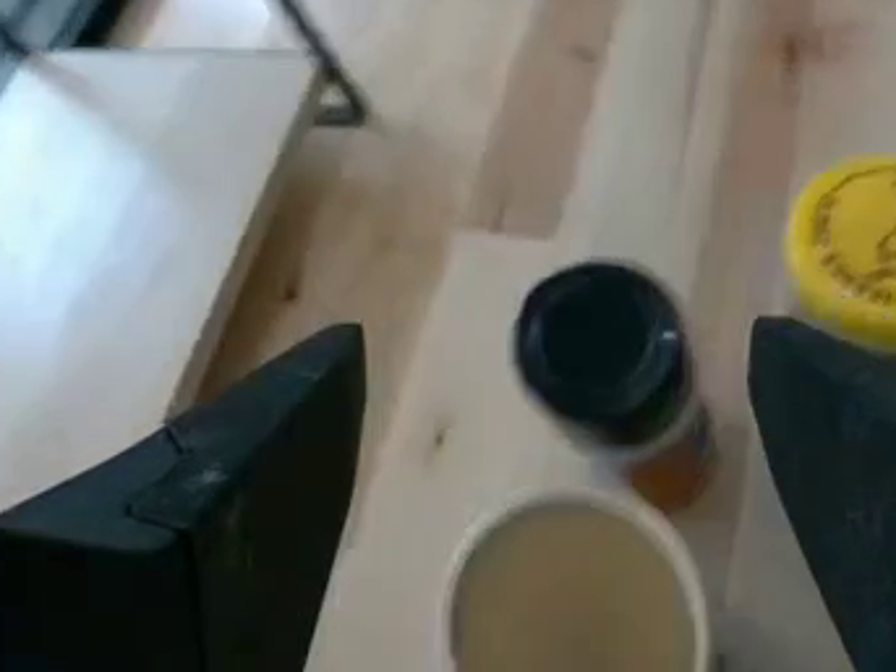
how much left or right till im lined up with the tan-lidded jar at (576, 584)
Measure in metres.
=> right 0.013 m
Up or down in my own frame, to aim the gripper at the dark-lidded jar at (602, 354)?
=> down
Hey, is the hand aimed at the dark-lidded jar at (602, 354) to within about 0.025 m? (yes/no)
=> no
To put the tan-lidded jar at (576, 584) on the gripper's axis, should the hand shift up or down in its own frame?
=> down
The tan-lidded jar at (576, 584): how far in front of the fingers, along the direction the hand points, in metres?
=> 0.052 m
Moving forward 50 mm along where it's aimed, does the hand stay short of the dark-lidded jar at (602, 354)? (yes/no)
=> yes
